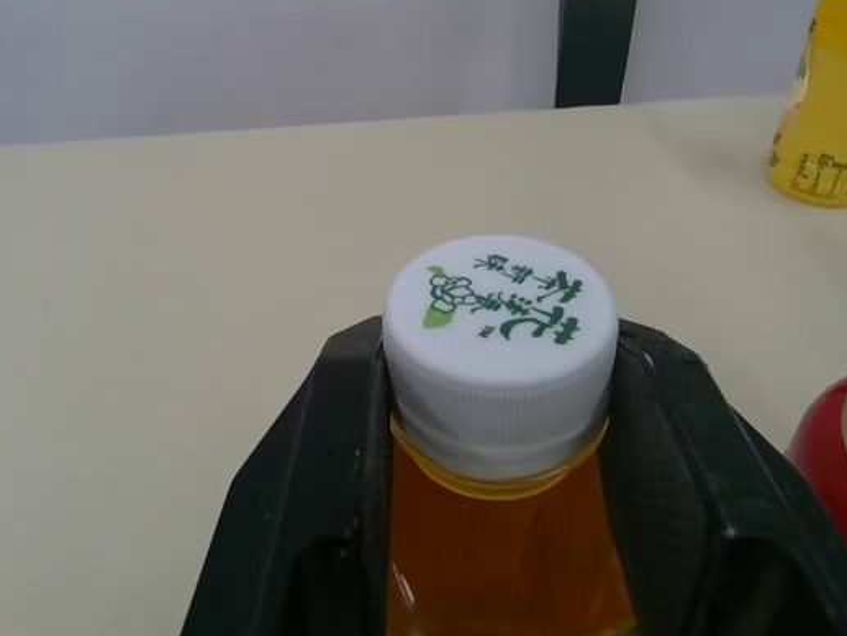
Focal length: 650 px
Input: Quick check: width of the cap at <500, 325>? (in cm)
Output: approx. 3 centimetres
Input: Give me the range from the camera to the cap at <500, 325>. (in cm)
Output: approx. 8 centimetres
